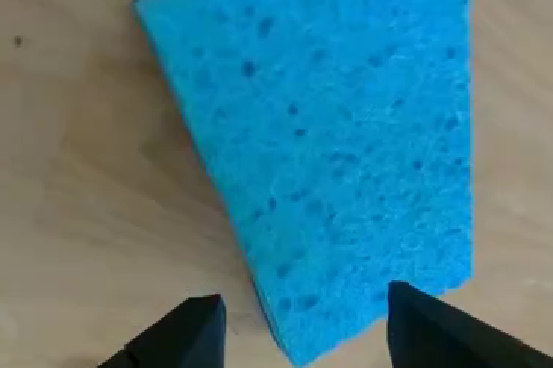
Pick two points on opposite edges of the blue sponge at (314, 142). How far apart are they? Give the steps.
Real size ~ 5.9 cm
Opposite edges: (215, 184), (468, 78)
Size in pixels = sqrt((468 - 215)**2 + (184 - 78)**2) = 274 px
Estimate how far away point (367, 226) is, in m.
0.12
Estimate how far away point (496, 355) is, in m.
0.07
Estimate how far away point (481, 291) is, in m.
0.18
